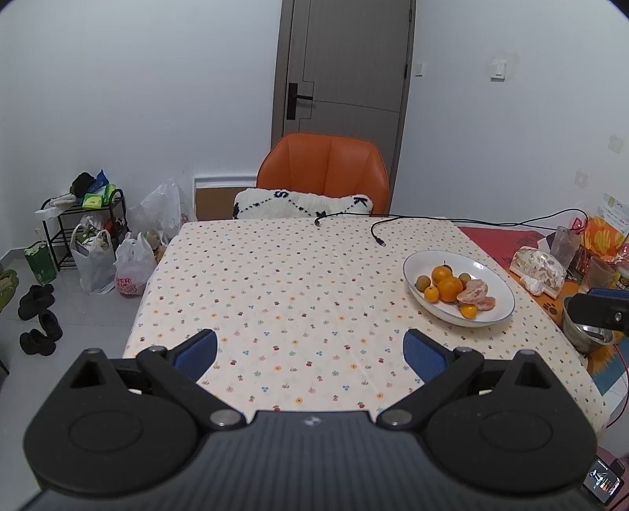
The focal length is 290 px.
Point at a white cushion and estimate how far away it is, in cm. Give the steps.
Location: (302, 204)
Edges: (234, 204), (371, 201)
Apparent size = √((371 − 234)² + (204 − 201)²) = 137 px
Physical size ≈ 46.6 cm
Depth = focal length × physical size / apparent size = 290 × 46.6 / 137 = 98.6 cm
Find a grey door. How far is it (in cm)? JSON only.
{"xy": [345, 67], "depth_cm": 150.4}
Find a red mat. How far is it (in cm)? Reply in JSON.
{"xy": [499, 240], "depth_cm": 71.0}
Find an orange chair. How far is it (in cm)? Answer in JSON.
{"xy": [322, 169], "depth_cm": 104.4}
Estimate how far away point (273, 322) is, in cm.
38.0
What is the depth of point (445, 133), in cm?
136.2
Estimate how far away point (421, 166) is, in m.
1.63
